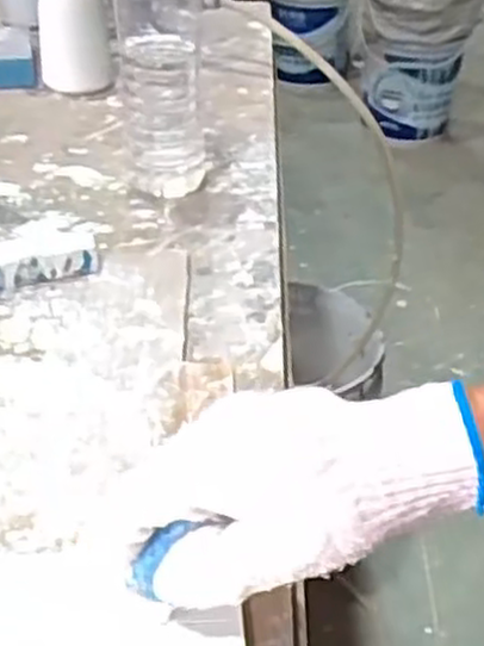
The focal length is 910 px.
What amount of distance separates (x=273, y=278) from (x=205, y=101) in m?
0.31

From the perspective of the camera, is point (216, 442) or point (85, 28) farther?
point (85, 28)

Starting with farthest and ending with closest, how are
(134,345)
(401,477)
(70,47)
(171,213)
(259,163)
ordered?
(70,47) > (259,163) > (171,213) > (134,345) > (401,477)

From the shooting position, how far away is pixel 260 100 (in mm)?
841

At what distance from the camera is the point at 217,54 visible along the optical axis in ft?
3.10

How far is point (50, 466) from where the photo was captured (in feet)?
1.46

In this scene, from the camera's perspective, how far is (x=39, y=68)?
856mm

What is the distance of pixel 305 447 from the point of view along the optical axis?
32.7 centimetres

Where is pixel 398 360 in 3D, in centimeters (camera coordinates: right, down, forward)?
(31.9, 7.7, 184.0)

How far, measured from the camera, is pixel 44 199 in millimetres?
685

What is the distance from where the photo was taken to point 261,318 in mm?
560

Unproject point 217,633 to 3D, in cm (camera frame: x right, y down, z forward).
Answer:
(-1.0, 12.3, 35.1)

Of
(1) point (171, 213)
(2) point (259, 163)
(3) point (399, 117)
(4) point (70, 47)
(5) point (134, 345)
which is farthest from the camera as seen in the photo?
(3) point (399, 117)

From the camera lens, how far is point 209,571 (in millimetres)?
324

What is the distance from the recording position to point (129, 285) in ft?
1.90

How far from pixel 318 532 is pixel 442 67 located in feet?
7.97

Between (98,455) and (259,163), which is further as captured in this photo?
(259,163)

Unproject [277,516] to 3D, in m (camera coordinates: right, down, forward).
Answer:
(0.012, 0.068, 0.313)

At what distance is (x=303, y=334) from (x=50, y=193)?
2.422ft

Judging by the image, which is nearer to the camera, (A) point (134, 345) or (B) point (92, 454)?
(B) point (92, 454)

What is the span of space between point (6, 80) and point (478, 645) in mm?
965

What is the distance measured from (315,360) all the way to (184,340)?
84.7 cm
